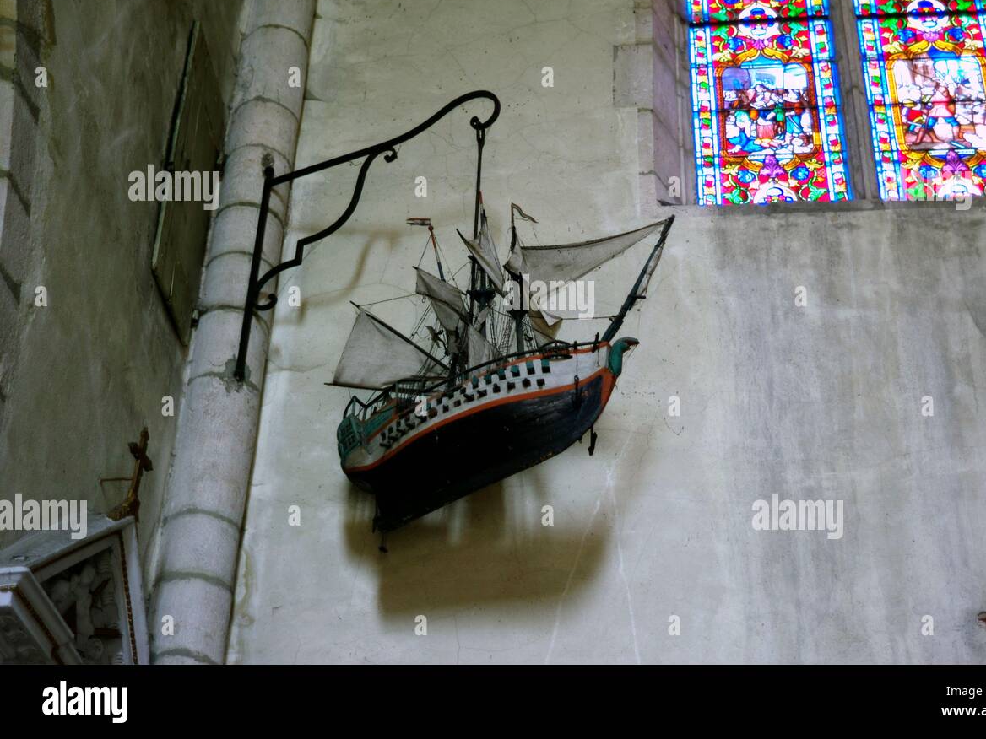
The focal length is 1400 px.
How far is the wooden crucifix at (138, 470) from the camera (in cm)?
446.9
